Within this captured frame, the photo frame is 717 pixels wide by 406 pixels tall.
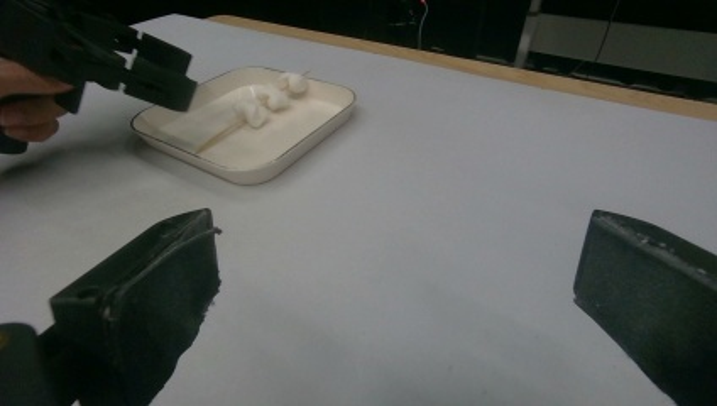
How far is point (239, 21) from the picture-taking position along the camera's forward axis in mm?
656

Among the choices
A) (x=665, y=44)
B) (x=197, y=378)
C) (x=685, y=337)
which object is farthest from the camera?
(x=665, y=44)

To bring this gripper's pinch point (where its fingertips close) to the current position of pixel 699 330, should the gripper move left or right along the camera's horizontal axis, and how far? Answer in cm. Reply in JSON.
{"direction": "right", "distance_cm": 5.0}

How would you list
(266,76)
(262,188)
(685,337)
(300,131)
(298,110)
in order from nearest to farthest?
(685,337) < (262,188) < (300,131) < (298,110) < (266,76)

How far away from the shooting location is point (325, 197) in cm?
25.1

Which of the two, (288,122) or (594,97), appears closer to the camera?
(288,122)

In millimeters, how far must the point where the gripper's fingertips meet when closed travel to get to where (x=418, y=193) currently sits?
144

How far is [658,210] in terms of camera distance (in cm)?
23.5

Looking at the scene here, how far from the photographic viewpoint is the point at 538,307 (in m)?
0.184

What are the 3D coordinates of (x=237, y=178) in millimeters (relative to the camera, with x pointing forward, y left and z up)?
(254, 83, 17)

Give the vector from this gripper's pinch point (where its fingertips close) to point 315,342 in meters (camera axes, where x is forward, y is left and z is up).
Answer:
(0.059, 0.029, -0.059)

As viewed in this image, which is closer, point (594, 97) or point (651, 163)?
point (651, 163)

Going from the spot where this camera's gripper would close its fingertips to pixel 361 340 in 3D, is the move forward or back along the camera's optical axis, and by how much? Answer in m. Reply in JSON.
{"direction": "forward", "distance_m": 0.059}

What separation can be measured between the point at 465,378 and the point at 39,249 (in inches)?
9.81

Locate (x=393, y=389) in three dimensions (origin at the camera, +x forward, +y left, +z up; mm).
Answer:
(154, -15, -79)

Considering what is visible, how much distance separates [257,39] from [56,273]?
1.351 feet

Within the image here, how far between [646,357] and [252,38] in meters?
0.559

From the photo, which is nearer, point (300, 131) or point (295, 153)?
point (295, 153)

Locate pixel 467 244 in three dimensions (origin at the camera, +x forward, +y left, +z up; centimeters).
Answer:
(21.6, -6.5, -2.5)

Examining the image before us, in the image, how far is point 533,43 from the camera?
1.532 metres

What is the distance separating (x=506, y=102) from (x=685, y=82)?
153.6cm

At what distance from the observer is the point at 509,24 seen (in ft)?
5.094

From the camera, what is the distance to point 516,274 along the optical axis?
0.652 feet

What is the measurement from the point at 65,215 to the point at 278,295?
16.4cm

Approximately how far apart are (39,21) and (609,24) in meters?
1.694

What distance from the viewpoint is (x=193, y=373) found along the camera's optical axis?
0.161m

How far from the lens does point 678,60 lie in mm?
1300
